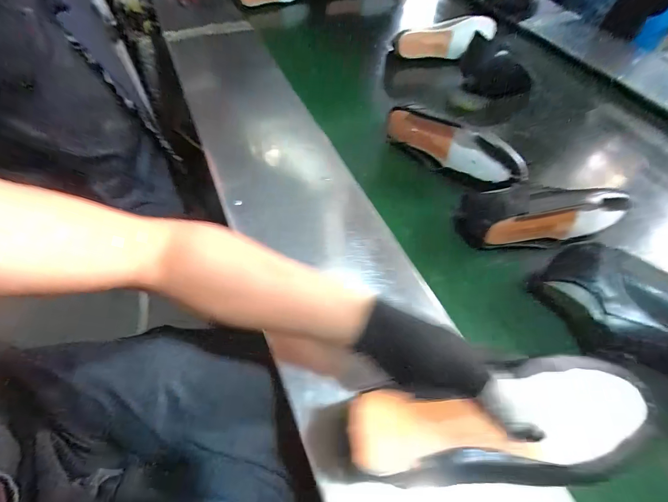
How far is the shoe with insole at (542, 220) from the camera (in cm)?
52.9
